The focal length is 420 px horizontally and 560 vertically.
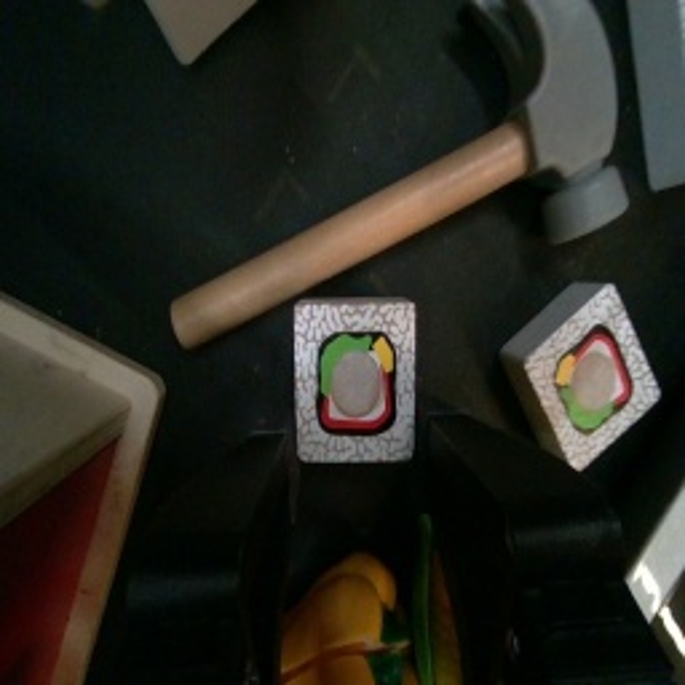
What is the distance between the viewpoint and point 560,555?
0.07 metres

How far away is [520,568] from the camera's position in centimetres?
7.1

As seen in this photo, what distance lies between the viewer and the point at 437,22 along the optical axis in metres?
0.15

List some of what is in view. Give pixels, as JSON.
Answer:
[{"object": "wooden hammer handle", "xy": [349, 236]}]

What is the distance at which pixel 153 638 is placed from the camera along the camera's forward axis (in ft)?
0.22

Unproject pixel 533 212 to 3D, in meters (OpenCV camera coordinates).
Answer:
(0.071, -0.037, 0.156)

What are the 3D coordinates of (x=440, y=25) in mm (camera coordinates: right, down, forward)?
(35, -86, 150)

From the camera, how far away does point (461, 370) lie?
0.524 ft

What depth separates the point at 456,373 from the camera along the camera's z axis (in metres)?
0.16

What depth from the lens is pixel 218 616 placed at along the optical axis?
0.07 metres

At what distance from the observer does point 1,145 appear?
0.483 feet
